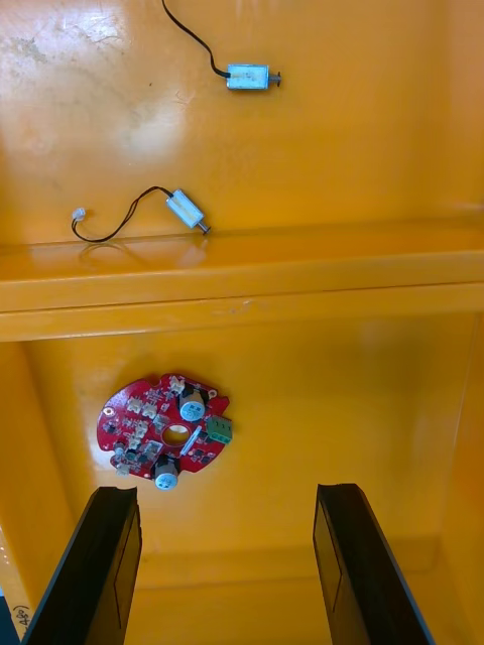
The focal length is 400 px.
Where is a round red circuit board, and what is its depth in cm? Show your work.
Pixel: (166, 426)
Edges: (111, 465), (217, 390)
Span in pixels = sqrt((217 - 111)^2 + (465 - 390)^2) = 130 px
True span: about 9.5 cm
Depth = focal length * true span / span in pixels = 400 * 9.5 / 130 = 29.2 cm
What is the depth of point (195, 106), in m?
0.213
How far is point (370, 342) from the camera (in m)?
0.263
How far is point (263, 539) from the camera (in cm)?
32.6
